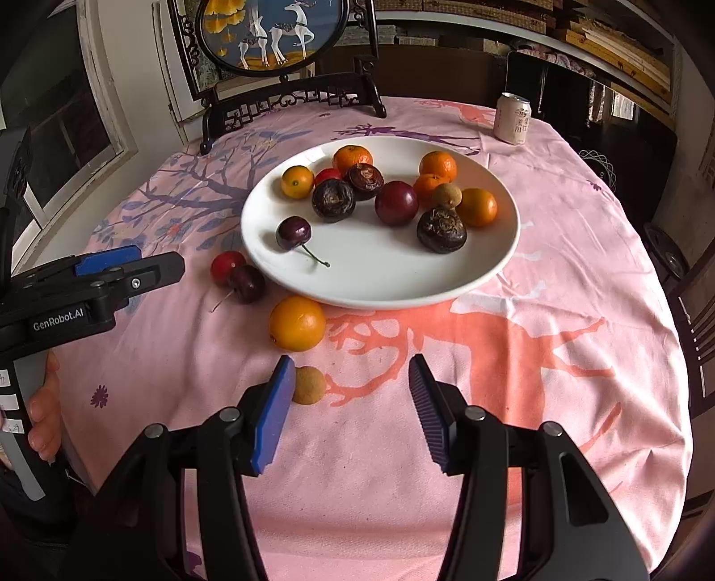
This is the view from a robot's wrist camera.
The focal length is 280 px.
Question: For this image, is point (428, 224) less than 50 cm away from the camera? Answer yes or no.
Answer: Yes

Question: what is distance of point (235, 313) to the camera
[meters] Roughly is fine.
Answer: Roughly 0.21 m from the viewpoint.

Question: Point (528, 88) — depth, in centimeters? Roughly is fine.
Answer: It's 68 cm away.

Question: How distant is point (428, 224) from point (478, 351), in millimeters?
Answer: My estimate is 105 mm.

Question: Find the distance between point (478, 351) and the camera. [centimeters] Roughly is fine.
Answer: 17 cm.

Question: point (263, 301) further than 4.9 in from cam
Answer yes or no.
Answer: Yes

